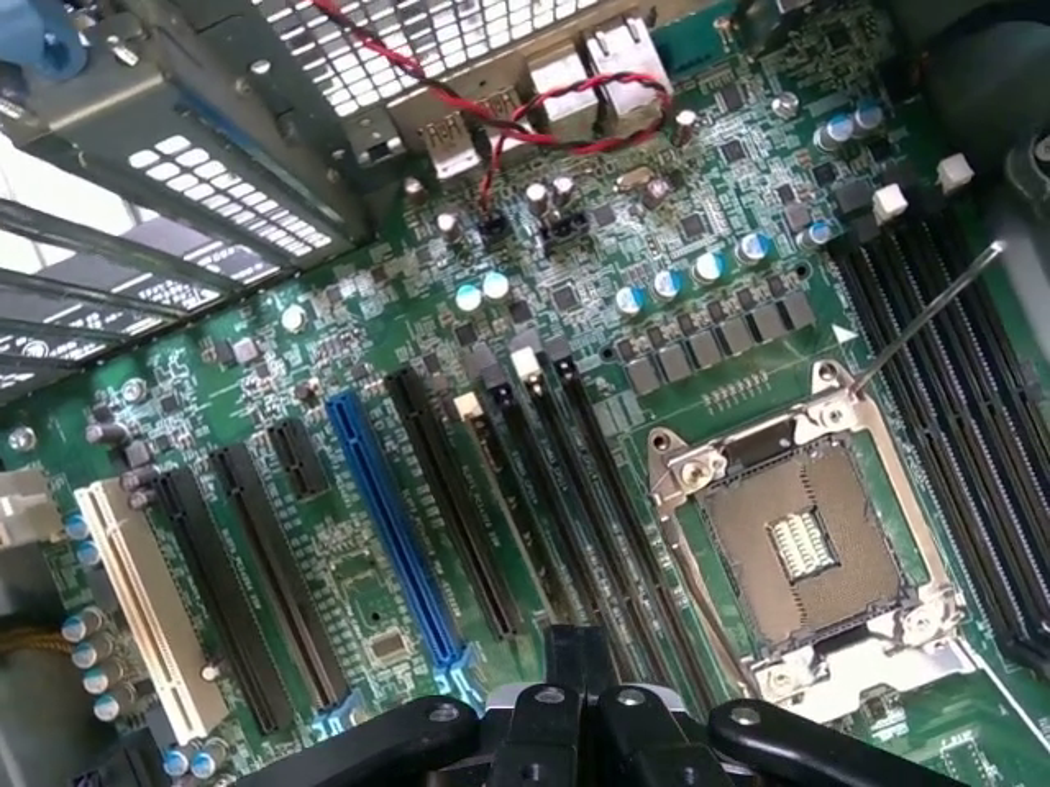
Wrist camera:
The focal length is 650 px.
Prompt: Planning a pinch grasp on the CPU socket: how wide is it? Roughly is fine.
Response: about 78 mm

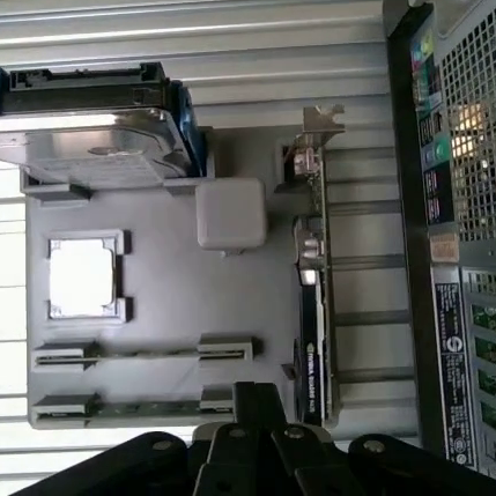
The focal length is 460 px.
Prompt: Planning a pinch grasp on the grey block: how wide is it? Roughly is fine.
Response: about 29 mm

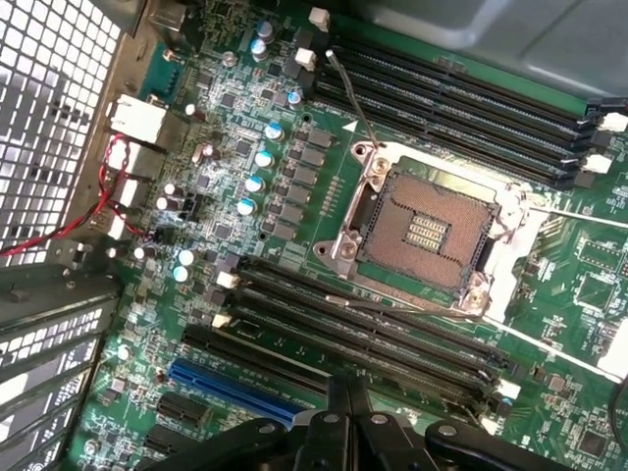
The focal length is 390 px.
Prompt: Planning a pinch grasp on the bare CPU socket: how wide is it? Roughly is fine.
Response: about 58 mm

